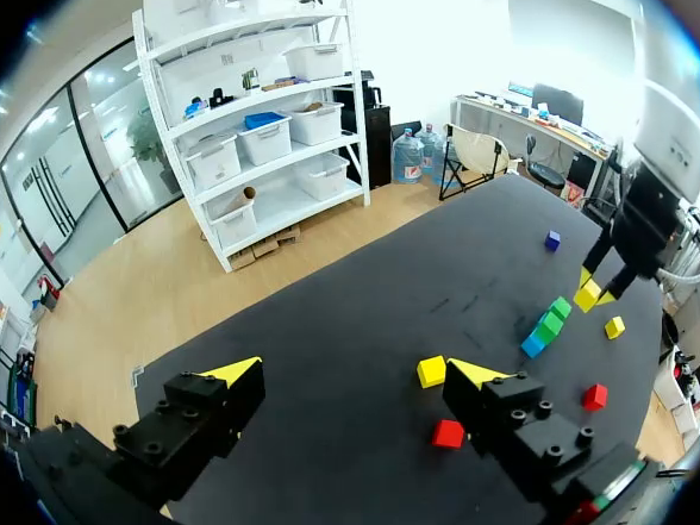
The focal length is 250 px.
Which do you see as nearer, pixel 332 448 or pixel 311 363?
pixel 332 448

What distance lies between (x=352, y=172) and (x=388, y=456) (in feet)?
6.29

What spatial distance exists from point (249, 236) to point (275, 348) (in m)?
1.28

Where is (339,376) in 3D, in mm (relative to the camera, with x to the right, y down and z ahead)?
(-14, 151, 308)

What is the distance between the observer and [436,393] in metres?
0.28

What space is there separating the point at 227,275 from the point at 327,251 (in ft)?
2.19

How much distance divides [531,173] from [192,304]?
2.48 m

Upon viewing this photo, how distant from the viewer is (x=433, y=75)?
1.95m

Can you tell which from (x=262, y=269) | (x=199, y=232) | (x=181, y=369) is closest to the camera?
(x=181, y=369)

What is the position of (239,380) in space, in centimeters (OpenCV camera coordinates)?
(-4.3, 4.5, 8.3)

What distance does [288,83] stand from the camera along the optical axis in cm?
107.1

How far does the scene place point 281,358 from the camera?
33.1 centimetres

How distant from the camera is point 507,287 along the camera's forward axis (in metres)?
0.38

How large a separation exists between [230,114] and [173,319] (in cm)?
134.9

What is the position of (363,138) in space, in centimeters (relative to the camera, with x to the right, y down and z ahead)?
(8.8, -81.6, 151.0)

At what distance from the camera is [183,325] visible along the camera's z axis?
48.00 inches

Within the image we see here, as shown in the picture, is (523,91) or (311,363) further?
(523,91)

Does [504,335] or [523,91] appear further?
[523,91]

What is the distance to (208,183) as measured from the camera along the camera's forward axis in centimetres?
113.7

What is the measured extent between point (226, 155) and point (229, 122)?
1.450 feet

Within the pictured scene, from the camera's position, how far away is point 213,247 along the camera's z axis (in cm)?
135.4

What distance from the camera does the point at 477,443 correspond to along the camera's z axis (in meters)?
0.06

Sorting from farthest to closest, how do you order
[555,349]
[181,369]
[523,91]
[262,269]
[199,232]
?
1. [523,91]
2. [199,232]
3. [262,269]
4. [181,369]
5. [555,349]
